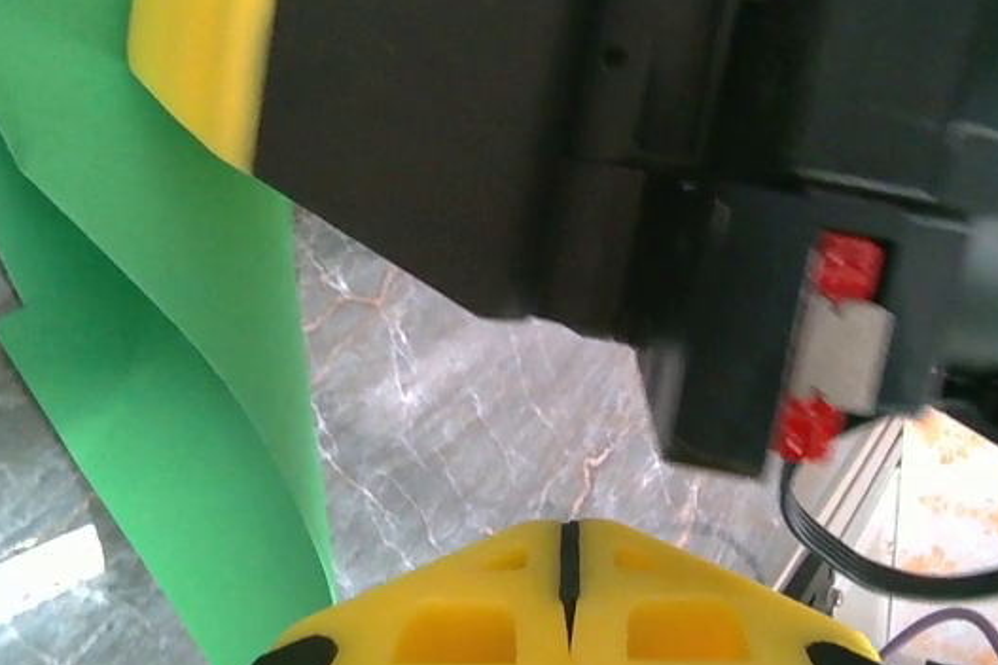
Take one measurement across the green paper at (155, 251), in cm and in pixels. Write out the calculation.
Actual size ≈ 4.2 cm
Edges: (4, 258), (290, 245)
Apparent size = √((290 − 4)² + (258 − 245)²) = 286 px
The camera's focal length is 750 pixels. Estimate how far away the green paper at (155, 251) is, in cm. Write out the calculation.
Depth = focal length × actual size / apparent size = 750 × 4.2 / 286 = 11.0 cm
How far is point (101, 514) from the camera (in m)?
0.11
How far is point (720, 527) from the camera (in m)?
0.32
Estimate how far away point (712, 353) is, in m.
0.06
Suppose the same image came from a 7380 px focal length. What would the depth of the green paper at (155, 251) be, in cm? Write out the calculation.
Depth = focal length × actual size / apparent size = 7380 × 4.2 / 286 = 108.4 cm
